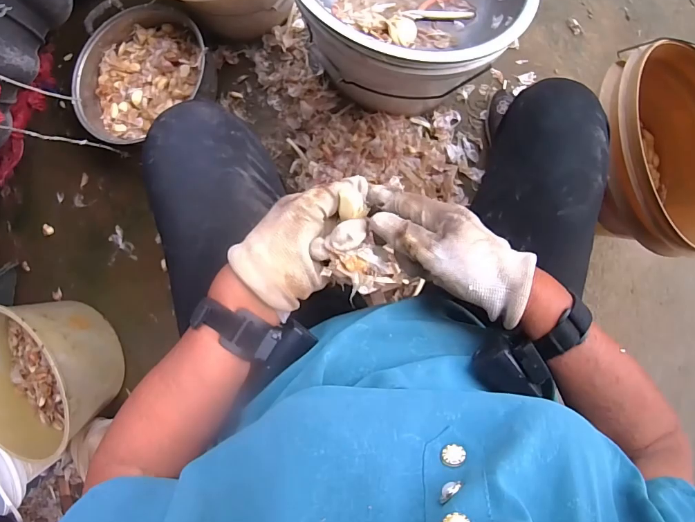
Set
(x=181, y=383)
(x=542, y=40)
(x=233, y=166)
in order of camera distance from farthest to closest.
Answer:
(x=542, y=40) > (x=233, y=166) > (x=181, y=383)

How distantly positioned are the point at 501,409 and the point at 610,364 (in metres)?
0.104

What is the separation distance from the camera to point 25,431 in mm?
722

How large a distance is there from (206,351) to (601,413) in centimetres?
31.6

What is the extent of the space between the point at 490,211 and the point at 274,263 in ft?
0.736

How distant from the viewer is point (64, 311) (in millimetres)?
699

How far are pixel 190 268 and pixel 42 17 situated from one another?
1.816ft

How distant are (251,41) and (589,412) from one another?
0.832m

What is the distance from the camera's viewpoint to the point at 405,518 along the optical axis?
0.185 metres

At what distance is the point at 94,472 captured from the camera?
0.267 metres

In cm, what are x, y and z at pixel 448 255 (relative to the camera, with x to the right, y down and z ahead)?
(7.3, -0.4, 30.0)

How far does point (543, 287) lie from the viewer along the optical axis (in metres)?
0.292

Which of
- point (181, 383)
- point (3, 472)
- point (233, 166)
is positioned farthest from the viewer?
point (3, 472)

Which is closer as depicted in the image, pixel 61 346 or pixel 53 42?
pixel 61 346

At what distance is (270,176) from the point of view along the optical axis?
43.1 centimetres

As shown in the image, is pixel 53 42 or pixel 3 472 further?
pixel 53 42

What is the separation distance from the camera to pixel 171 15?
2.066ft

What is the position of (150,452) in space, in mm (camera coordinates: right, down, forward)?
(-143, 148, 275)

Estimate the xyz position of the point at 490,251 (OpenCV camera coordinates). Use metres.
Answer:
(0.104, -0.006, 0.295)

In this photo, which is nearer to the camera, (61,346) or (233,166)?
(233,166)

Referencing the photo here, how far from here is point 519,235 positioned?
0.380 meters

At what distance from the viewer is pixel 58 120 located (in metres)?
0.784

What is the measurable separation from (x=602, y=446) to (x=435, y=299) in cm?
20.1
